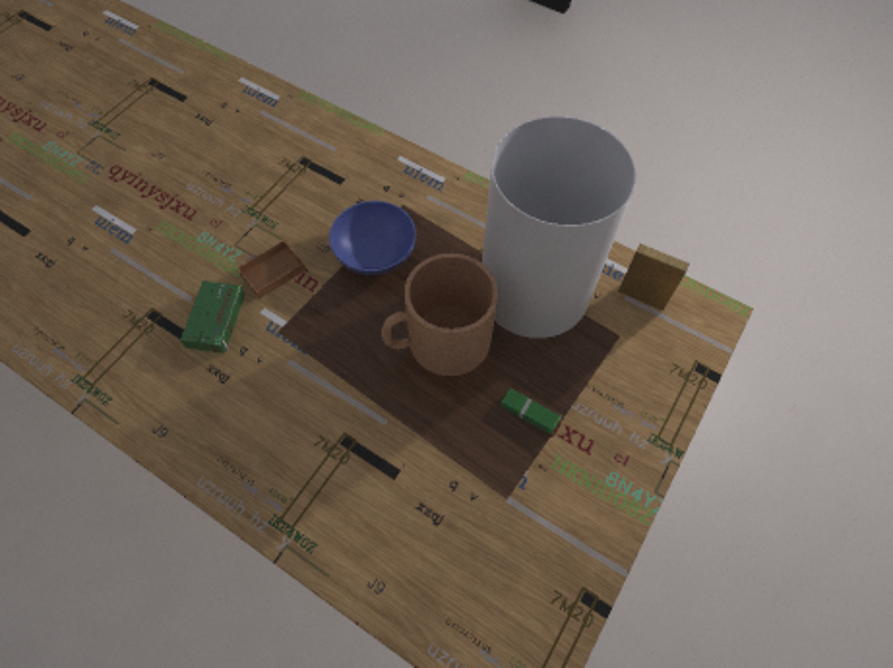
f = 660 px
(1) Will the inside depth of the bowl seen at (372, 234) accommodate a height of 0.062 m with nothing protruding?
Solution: No
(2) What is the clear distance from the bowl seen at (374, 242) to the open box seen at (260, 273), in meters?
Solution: 0.038 m
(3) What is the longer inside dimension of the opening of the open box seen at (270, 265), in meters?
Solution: 0.063 m
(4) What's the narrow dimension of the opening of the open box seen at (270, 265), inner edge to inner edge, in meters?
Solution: 0.041 m
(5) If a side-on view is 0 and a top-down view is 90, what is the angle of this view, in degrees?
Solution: 62°
